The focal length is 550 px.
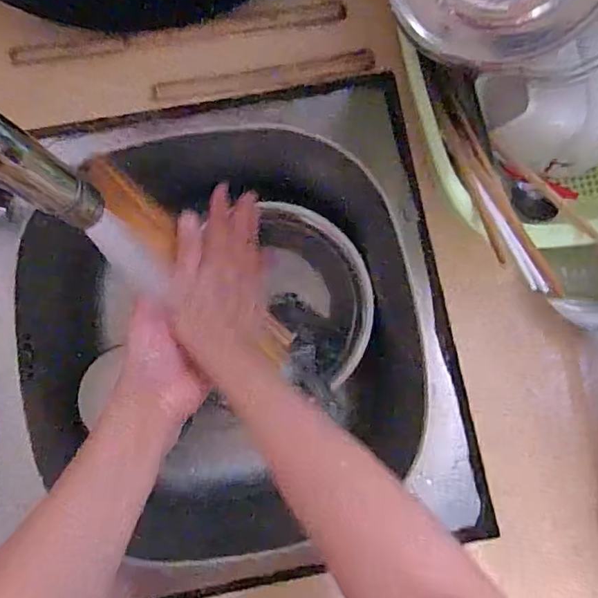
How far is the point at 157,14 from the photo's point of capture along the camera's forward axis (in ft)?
1.64

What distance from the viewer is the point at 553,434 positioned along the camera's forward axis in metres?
0.51

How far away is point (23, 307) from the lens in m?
0.49

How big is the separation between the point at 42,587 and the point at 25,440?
0.19m

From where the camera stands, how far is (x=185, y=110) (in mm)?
514

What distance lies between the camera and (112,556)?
0.35 m

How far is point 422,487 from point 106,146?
41.8cm

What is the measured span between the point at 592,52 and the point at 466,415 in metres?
0.30

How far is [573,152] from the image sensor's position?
0.49 m

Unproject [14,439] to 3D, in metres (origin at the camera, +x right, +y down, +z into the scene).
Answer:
(-0.250, 0.122, 0.467)

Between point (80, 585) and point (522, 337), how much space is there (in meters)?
0.41

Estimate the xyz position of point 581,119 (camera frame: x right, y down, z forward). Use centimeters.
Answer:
(22.6, -14.6, 45.4)

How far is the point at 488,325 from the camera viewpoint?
0.52 metres

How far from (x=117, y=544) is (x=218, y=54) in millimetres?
438

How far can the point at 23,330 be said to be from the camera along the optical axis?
49.5 cm

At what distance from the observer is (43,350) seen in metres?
0.51

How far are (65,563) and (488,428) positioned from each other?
35.7 cm

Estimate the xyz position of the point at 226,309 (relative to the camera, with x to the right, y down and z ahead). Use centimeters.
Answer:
(-5.6, 0.7, 40.8)
